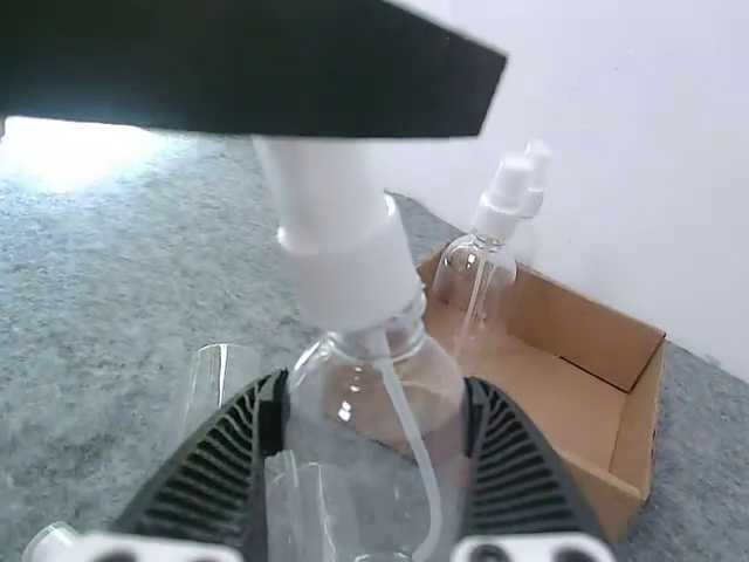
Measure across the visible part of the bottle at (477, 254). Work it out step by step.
Physical size: about 3.9 cm
Endpoints: (446, 248), (516, 262)
Size in the image = sqrt((516 - 446)^2 + (262 - 248)^2) = 71 px
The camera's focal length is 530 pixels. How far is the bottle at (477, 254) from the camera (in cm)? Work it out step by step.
Distance from the camera = focal length * physical size / size in the image = 530 * 3.9 / 71 = 29.1 cm
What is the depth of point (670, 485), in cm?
30.9
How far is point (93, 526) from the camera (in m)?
0.214
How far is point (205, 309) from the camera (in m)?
0.343
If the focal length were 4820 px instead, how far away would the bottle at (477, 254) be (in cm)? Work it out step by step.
Distance from the camera = focal length * physical size / size in the image = 4820 * 3.9 / 71 = 264.8 cm
